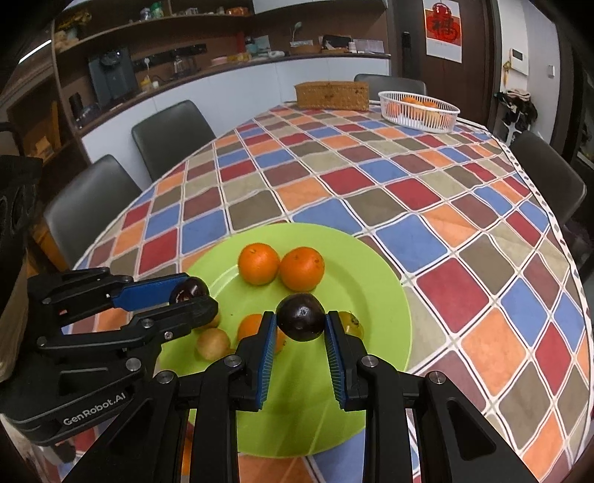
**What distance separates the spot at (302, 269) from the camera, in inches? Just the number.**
7.5

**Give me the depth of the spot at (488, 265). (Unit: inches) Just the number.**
8.0

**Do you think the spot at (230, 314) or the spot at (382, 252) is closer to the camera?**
spot at (230, 314)

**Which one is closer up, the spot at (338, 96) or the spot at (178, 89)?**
spot at (338, 96)

